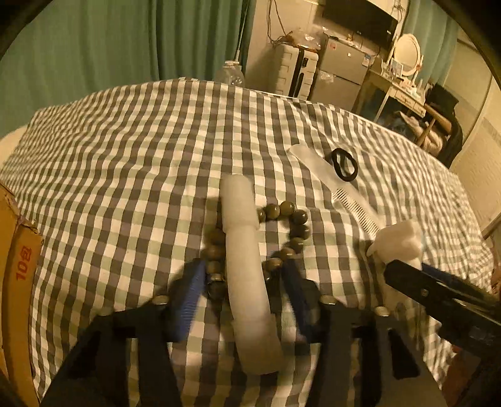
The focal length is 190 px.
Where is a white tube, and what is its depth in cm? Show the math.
Pixel: (244, 250)
Edges: (226, 278), (262, 272)
Size in the image = √((262 − 226)² + (278 − 272)²) = 36 px
Actual size ≈ 2.1 cm
Distance from the camera = focal length × actual size ÷ size in the image = 190 × 2.1 ÷ 36 = 11.1 cm
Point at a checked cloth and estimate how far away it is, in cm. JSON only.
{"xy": [125, 150], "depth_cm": 16.1}
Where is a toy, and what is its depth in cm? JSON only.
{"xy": [399, 241], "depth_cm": 10.5}
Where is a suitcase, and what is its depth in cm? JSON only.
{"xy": [296, 74], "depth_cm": 106.4}
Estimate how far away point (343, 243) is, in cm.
13.6
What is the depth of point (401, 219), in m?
0.162
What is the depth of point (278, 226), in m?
0.144
